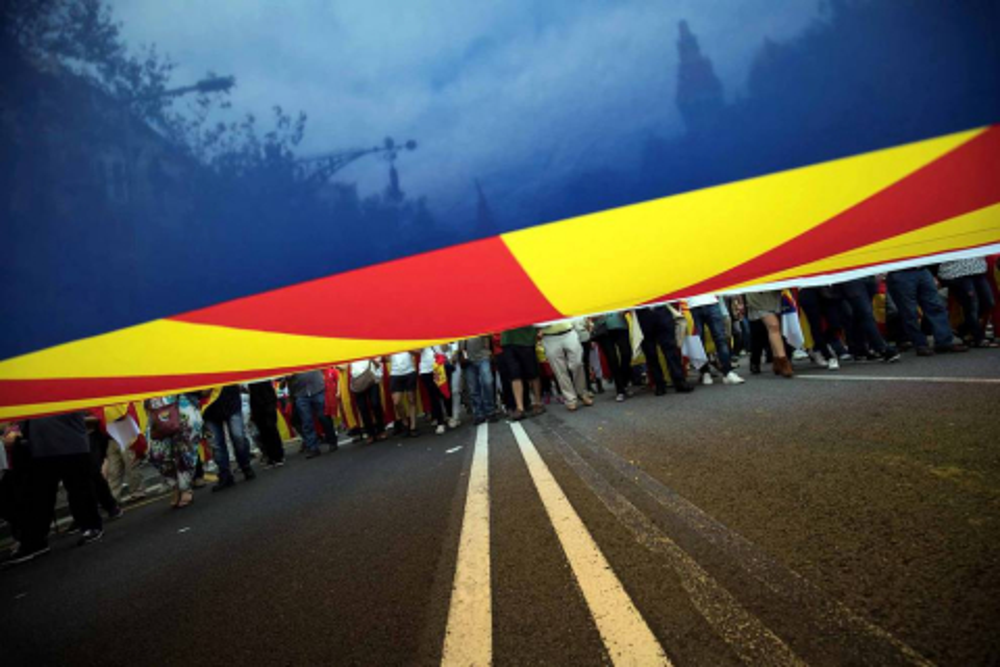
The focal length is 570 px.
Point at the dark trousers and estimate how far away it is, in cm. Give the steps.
Pixel: (48, 492)
Endpoints: (32, 547), (84, 455)
Apparent size = √((84 - 32)² + (547 - 455)²) = 106 px
True size ≈ 89.9 cm
Distance from the camera = focal length × true size / apparent size = 570 × 89.9 / 106 = 483.4 cm
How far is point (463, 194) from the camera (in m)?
1.44
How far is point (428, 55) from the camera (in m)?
1.43
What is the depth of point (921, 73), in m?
1.39
